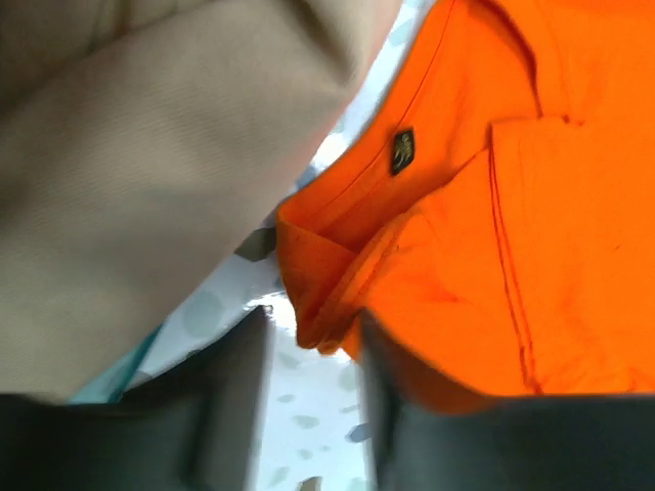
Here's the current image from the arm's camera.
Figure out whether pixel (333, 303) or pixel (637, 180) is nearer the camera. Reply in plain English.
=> It's pixel (333, 303).
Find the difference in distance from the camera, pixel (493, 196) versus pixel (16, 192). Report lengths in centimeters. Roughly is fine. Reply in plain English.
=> The gap is 9 cm.
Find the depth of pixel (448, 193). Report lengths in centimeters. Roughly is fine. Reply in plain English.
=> The camera is 19 cm from pixel (448, 193).
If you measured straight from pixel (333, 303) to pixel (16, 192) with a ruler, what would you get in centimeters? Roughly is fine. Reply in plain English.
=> Somewhere around 10 cm.
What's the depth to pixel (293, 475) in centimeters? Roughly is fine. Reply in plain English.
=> Its depth is about 22 cm.
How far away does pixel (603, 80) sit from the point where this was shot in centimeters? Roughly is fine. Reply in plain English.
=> It's 20 cm away.
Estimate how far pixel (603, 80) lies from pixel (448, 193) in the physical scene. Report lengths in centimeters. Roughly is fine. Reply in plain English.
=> About 10 cm.
